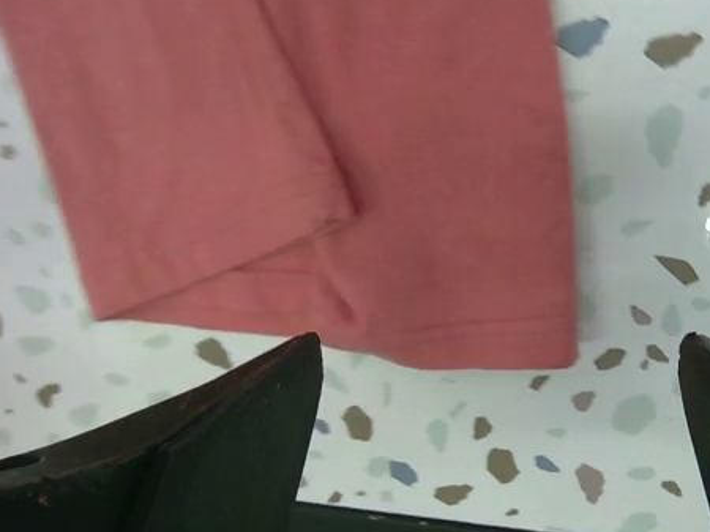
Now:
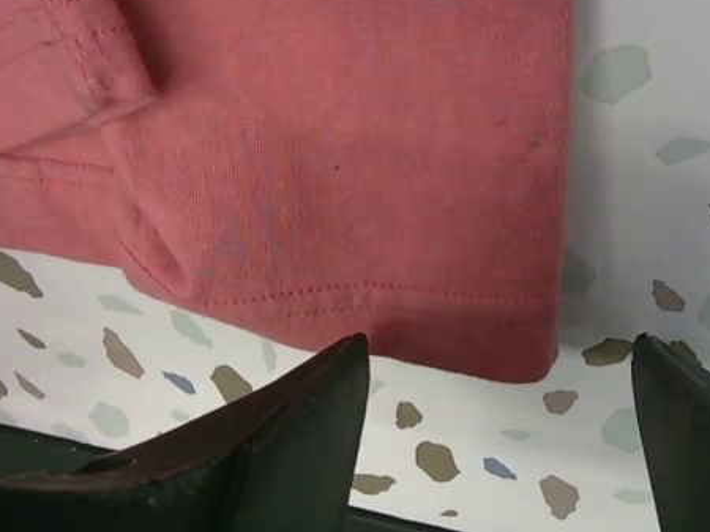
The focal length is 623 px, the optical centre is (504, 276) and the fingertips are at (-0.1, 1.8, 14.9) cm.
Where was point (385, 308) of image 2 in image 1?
[473, 334]
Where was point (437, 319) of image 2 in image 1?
[505, 338]
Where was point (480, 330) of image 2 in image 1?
[530, 342]
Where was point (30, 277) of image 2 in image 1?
[226, 354]
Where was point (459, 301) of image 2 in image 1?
[517, 324]
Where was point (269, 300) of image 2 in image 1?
[406, 334]
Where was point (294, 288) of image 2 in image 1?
[421, 325]
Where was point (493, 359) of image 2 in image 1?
[543, 357]
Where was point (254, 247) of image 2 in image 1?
[400, 301]
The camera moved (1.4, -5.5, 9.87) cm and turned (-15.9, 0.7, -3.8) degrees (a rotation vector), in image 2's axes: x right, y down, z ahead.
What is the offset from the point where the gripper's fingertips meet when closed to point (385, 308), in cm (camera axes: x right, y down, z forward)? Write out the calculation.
Same point in image 1: (473, 334)
Lens distortion: small
Corrected for the turn = (473, 334) rotated by (15.9, -0.7, 3.8) degrees = (467, 157)
Shift in y = 157 − 308 = -151 px
Pixels from centre = 157 − 276 = -119 px
Depth = (focal length × move down − pixels from centre × move ahead) ÷ shift = (623 × (-5.5) − (-119) × 9.87) ÷ (-151) = (-3426.5 − (-1174.53)) ÷ (-151) = -2251.97 ÷ (-151) = 14.9 cm
Right of the camera = (x − centre x) × depth ÷ focal length = (385 − 504) × 14.9 ÷ 623 = -2.8 cm
Down from the camera = (y − centre y) × depth ÷ focal length = (308 − 276) × 14.9 ÷ 623 = 0.8 cm
Offset = (right, down, depth) − fingertips = (-2.8, 0.8, 14.9) − (-0.1, 1.8, 14.9) = (-2.7, -1.0, 0.0) cm
Would the fingertips close on that exact spot? maybe
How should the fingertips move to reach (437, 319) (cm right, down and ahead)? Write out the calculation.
Same point in image 1: (505, 338)
Lens distortion: small
Corrected for the turn = (505, 338) rotated by (15.9, -0.7, 3.8) degrees = (499, 164)
Shift in y = 164 − 319 = -155 px
Pixels from centre = 164 − 276 = -112 px
Depth = (focal length × move down − pixels from centre × move ahead) ÷ shift = (623 × (-5.5) − (-112) × 9.87) ÷ (-155) = (-3426.5 − (-1105.44)) ÷ (-155) = -2321.06 ÷ (-155) = 15.0 cm
Right of the camera = (x − centre x) × depth ÷ focal length = (437 − 504) × 15.0 ÷ 623 = -1.6 cm
Down from the camera = (y − centre y) × depth ÷ focal length = (319 − 276) × 15.0 ÷ 623 = 1.0 cm
Offset = (right, down, depth) − fingertips = (-1.6, 1.0, 15.0) − (-0.1, 1.8, 14.9) = (-1.5, -0.8, 0.1) cm
Would the fingertips close on that exact spot? maybe
